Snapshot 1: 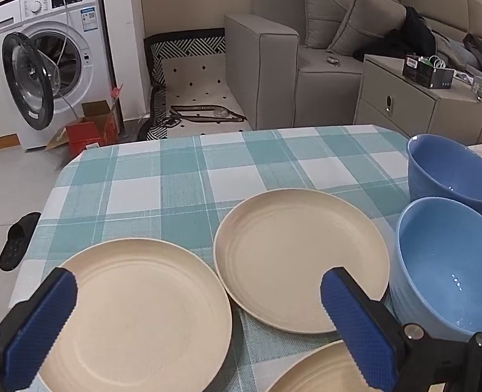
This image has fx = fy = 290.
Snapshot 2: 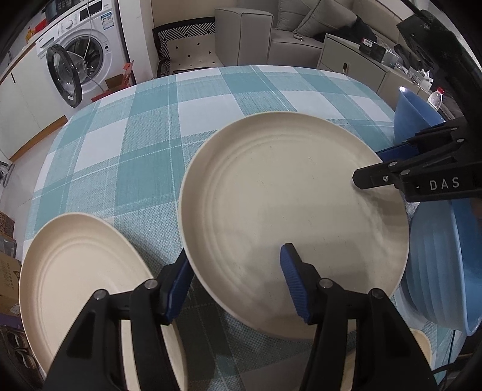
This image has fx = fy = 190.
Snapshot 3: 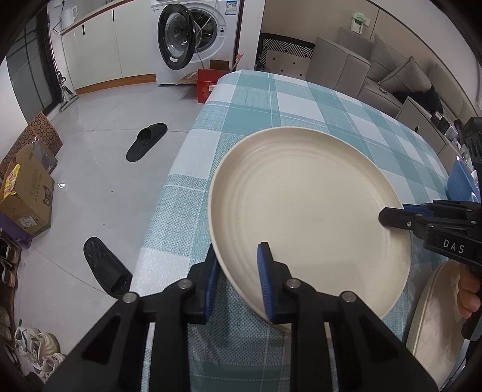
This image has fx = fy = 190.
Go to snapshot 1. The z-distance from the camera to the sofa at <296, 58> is 1156 millimeters.
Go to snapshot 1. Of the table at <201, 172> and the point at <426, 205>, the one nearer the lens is the point at <426, 205>.
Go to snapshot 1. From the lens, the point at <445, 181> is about 400 millimeters away.
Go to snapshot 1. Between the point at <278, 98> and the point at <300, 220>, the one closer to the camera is the point at <300, 220>.
